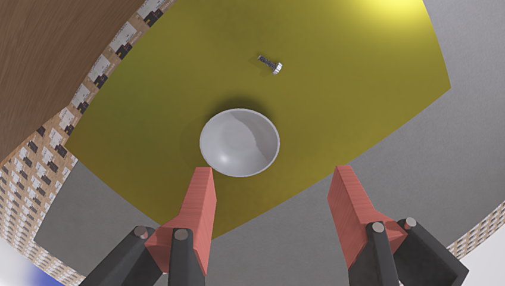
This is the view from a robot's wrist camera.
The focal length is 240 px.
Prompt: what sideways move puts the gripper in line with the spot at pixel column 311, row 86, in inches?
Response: Right by 3.3 inches

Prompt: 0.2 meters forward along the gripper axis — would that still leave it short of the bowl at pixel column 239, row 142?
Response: Yes

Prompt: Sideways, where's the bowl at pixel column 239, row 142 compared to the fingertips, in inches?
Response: Left by 1.2 inches

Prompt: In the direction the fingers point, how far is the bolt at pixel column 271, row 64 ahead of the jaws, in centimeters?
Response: 25.0 centimeters

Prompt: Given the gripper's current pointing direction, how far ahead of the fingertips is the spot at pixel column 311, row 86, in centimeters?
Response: 26.3 centimeters

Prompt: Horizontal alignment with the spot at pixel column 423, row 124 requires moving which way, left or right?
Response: Right

